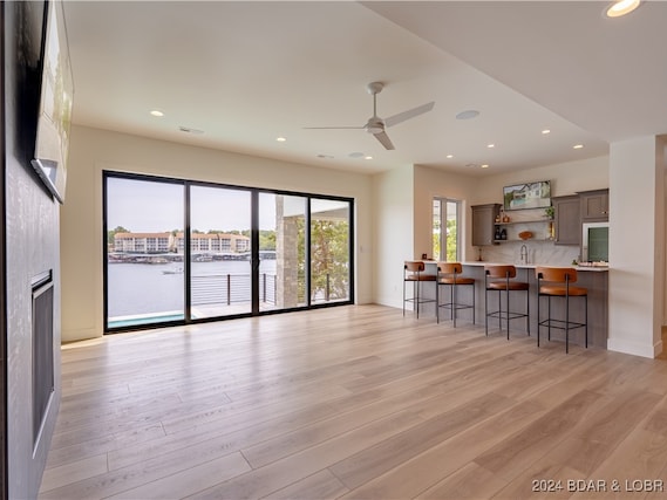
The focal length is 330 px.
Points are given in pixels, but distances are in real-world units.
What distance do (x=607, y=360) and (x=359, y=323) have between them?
319 centimetres

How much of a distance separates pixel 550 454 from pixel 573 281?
9.39 ft

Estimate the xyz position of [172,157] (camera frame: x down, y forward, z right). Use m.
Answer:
(-1.47, 5.20, -2.55)

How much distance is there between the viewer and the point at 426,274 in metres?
6.37

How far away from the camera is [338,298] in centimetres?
737

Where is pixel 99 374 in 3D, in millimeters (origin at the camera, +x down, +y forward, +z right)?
(1252, 3285, -2367)

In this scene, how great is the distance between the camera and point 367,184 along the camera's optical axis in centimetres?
766

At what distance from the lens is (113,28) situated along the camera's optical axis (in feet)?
8.21

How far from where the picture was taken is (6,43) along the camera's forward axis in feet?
3.55

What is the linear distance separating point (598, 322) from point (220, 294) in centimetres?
560

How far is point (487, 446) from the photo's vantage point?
217cm

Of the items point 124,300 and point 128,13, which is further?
point 124,300

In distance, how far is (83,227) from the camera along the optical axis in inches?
178

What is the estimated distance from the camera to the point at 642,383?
3.22 meters

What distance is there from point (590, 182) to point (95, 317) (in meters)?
8.79

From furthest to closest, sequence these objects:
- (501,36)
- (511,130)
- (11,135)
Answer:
(511,130) → (501,36) → (11,135)

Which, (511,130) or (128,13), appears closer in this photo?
(128,13)

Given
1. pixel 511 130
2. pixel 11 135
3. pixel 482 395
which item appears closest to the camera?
pixel 11 135

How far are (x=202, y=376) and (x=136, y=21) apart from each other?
10.1ft

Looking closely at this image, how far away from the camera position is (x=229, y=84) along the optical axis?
132 inches

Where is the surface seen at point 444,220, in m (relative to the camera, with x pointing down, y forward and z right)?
(-0.69, 7.90, 2.61)

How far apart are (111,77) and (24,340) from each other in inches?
115
